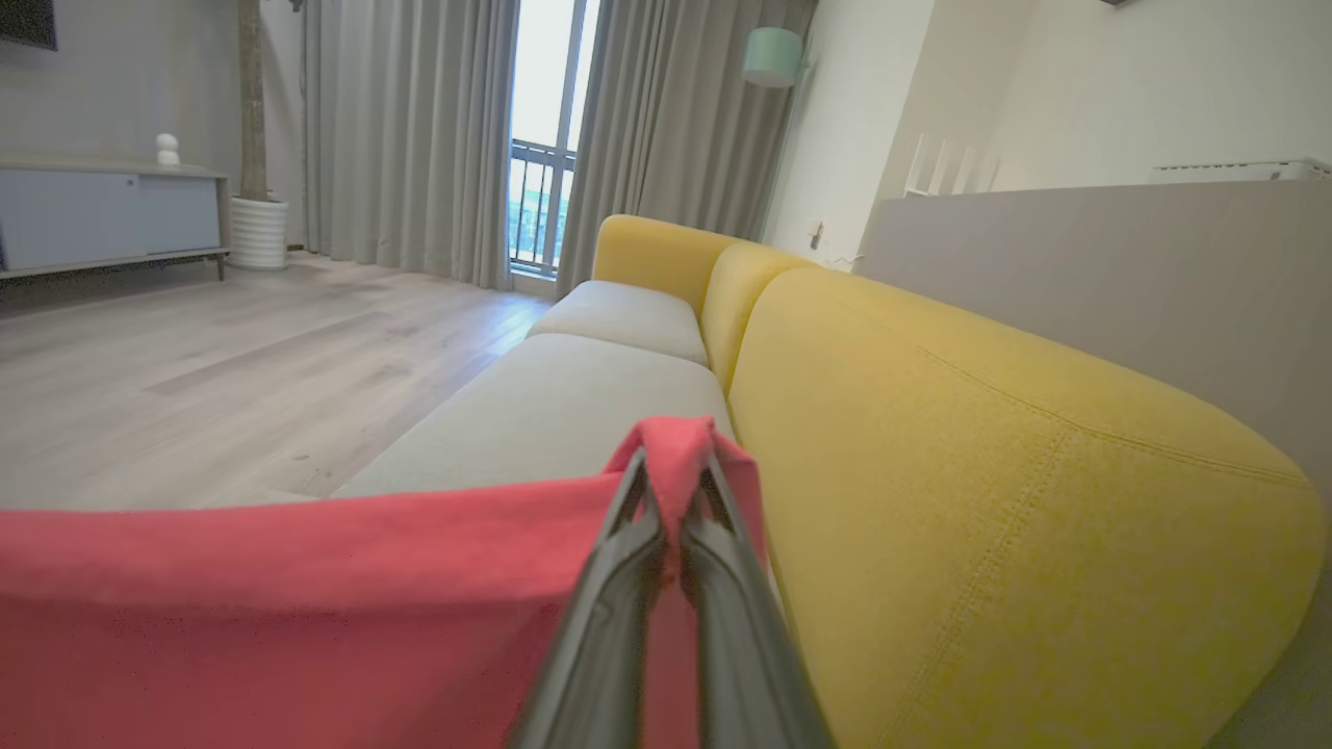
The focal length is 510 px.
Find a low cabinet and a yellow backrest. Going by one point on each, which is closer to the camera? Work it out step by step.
Low cabinet: at (105, 220), depth ~ 177.0 cm
Yellow backrest: at (990, 468), depth ~ 37.8 cm
Compare the depths: 37.8 < 177.0
Answer: yellow backrest
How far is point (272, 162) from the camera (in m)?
2.896
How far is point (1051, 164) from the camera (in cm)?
115.8
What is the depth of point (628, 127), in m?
3.094
